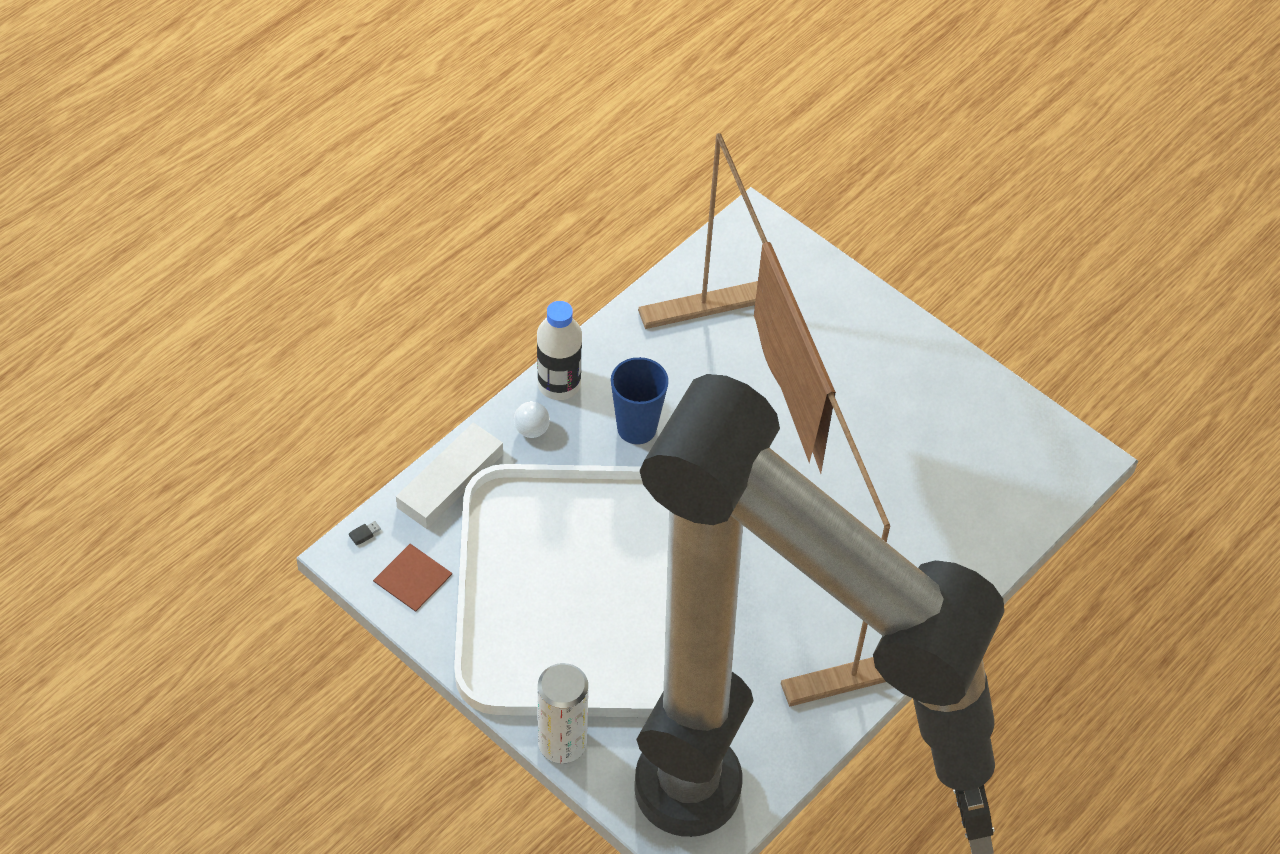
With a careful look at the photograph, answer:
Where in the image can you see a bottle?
(559, 353)

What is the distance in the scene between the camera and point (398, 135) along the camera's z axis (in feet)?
12.787

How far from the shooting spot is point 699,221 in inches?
149.92

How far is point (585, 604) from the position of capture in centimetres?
255.6

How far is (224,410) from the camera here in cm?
355.0

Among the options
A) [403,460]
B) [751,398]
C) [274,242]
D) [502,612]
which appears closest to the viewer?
[751,398]

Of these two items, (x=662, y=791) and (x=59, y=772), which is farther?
(x=59, y=772)

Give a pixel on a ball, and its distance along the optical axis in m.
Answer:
(531,419), 2.657 m

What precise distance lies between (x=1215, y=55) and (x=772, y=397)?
1722mm

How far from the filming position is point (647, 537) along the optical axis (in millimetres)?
2610

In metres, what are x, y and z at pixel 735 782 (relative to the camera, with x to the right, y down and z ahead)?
(0.101, 0.377, 2.398)

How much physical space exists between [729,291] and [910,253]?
103.5cm

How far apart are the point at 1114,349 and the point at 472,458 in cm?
142.9

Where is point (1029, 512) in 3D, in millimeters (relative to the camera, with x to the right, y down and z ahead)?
(457, 100, 2652)

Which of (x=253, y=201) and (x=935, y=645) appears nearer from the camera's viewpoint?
(x=935, y=645)

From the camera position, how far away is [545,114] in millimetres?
3937

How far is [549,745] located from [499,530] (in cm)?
30.3

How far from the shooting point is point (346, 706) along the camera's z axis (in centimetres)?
325.6

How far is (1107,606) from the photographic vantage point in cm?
339.7
